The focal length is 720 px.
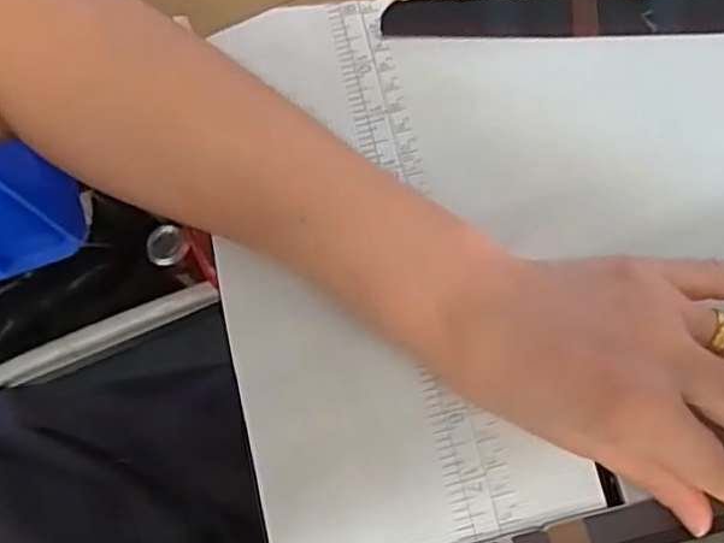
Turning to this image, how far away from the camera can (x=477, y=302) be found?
9.07 inches

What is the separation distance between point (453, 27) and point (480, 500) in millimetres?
197

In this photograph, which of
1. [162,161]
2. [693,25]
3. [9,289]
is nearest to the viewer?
[162,161]

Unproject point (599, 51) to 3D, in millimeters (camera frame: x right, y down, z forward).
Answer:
(100, -93, 299)

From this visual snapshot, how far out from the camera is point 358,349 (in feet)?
0.90

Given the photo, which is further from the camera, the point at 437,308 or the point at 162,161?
the point at 162,161

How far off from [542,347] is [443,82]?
0.14 metres

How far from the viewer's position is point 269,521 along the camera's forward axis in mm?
259

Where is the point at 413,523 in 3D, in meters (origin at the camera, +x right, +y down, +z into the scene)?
(0.018, 0.089, 0.252)

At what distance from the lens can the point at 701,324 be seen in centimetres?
21.8

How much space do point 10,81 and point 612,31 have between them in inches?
9.02

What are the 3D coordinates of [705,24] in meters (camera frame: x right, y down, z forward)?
(0.146, -0.106, 0.299)

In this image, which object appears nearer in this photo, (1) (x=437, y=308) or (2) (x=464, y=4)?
(1) (x=437, y=308)

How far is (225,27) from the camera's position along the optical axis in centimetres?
32.8

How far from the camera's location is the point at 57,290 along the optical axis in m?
0.91

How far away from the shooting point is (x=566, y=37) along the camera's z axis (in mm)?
305

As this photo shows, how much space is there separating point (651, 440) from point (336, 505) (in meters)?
0.11

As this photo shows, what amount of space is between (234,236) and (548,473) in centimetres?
14.3

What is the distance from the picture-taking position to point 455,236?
24.4 cm

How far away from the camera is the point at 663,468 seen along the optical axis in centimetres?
21.9

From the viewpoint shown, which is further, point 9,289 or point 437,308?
point 9,289

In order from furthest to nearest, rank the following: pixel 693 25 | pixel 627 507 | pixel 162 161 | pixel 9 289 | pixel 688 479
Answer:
pixel 9 289 → pixel 693 25 → pixel 162 161 → pixel 627 507 → pixel 688 479

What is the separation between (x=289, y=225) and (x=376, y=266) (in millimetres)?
33
